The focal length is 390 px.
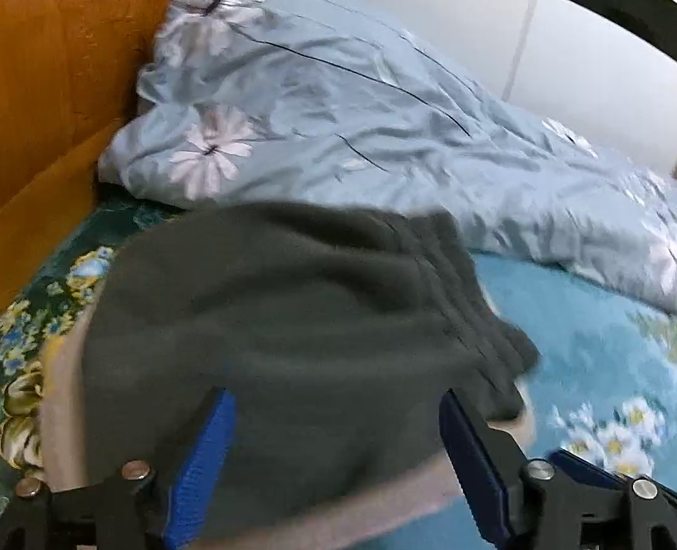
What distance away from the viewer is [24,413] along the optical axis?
0.964 ft

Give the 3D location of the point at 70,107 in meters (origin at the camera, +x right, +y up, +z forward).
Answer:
(-0.380, 0.245, 0.413)

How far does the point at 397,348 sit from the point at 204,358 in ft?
0.27

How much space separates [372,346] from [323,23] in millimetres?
593

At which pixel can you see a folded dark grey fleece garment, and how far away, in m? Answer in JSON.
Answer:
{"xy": [286, 327], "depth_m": 0.164}

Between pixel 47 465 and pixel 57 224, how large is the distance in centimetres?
43.9

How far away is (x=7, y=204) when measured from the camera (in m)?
0.35

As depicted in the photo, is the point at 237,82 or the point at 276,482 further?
the point at 237,82

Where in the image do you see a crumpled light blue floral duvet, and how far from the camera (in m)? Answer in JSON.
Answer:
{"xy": [368, 112], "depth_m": 0.589}

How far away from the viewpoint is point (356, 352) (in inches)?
6.23

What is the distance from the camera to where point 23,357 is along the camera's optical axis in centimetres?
33.9

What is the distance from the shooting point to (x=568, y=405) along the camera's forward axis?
41.0cm

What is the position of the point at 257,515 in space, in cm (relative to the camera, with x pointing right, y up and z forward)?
(-3.0, -8.8, 11.9)

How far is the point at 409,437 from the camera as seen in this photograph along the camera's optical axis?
0.494 ft

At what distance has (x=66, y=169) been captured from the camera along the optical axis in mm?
453

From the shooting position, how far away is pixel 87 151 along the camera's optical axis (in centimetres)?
48.8

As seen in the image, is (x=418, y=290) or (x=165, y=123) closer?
(x=418, y=290)

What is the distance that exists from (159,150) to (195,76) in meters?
0.14

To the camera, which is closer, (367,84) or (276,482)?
(276,482)
